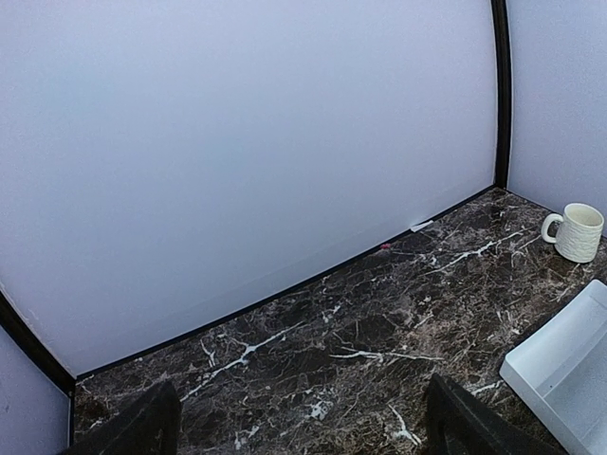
[request] How far away from the viewer does the surface at 212,176 sit? (Unit: centimeters) Format: JSON
[reply] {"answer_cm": 49.6}
[request] Which has the larger distance to the camera, the surface at 22,118 or the surface at 156,230? Format: JSON
[reply] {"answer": "surface at 156,230"}
[request] how far the surface at 156,230 from the surface at 22,118
(Unit: centimeters) Format: JSON
[reply] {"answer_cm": 27.9}
[request] Distance, the surface at 212,176 to the surface at 574,314? (Unit: centimeters) Format: JSON
[reply] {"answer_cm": 63.8}
[request] how far behind the surface at 259,78, depth-wise, is the surface at 294,223? (Unit: centimeters) Format: JSON
[reply] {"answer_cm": 13.1}
[request] Range to the surface at 574,314? (Unit: centimeters) Format: JSON
[reply] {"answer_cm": 38.5}
[request] For this image, determine the depth of the surface at 156,369. (Unit: centimeters) Format: JSON
[reply] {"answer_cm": 49.6}
[request] What's the length of the vector from the surface at 294,223 to the surface at 259,78? (Unit: centimeters) Format: JSON
[reply] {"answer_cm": 26.2}
